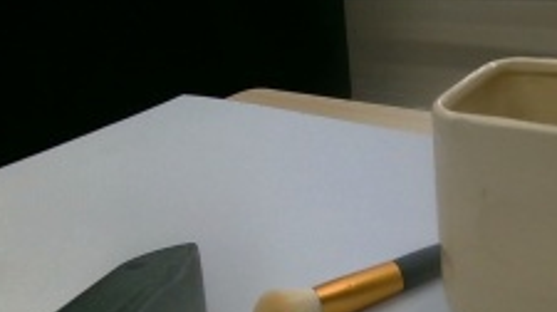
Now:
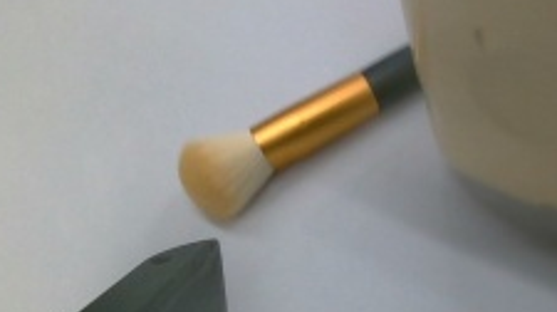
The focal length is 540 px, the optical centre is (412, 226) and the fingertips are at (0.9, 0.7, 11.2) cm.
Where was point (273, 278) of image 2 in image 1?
out of view
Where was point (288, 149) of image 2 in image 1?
[338, 305]
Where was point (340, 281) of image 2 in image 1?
out of view
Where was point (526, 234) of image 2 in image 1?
out of view
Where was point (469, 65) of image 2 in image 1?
[477, 214]
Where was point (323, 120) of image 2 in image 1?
[366, 287]
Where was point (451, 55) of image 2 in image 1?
[467, 210]
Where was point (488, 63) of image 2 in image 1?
[489, 209]
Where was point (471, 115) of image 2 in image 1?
[477, 257]
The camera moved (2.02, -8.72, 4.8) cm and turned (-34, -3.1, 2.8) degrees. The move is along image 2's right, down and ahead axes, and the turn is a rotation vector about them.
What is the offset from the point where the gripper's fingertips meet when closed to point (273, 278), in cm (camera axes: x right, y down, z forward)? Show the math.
In image 1: out of view, so can't triangulate
Estimated depth: about 18.8 cm
Right of the camera = (x - centre x) * depth / focal length = (273 - 412) * 18.8 / 540 = -4.8 cm
Down from the camera = (y - centre y) * depth / focal length = (278 - 226) * 18.8 / 540 = 1.8 cm
From the fingertips = (right, down, depth) - fingertips = (-4.8, 1.8, 18.8) - (0.9, 0.7, 11.2) = (-5.7, 1.1, 7.6) cm
Between the fingers? no
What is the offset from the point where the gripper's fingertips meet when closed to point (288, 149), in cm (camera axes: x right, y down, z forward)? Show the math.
In image 1: (338, 305)
Lens distortion: small
With the camera's turn undone = (338, 305) rotated by (34, 3.1, -2.8) degrees = (359, -30)
Shift in y = -30 - 149 = -179 px
Pixels from centre = -30 - 226 = -256 px
Depth = (focal length * move down - pixels from centre * move ahead) / shift = (540 * (-8.72) - (-256) * 4.8) / (-179) = (-4708.8 - (-1228.8)) / (-179) = -3480 / (-179) = 19.4 cm
Right of the camera = (x - centre x) * depth / focal length = (288 - 412) * 19.4 / 540 = -4.5 cm
Down from the camera = (y - centre y) * depth / focal length = (149 - 226) * 19.4 / 540 = -2.8 cm
From the fingertips = (right, down, depth) - fingertips = (-4.5, -2.8, 19.4) - (0.9, 0.7, 11.2) = (-5.4, -3.5, 8.2) cm
Between the fingers? no
